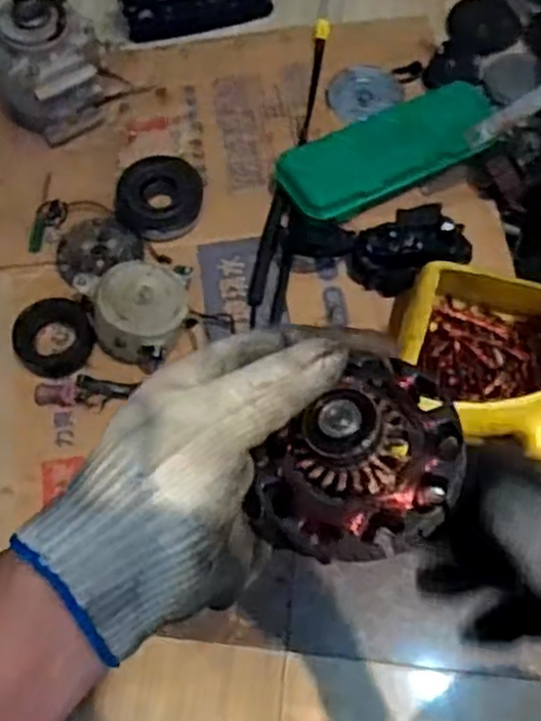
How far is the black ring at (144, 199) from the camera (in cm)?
101.6
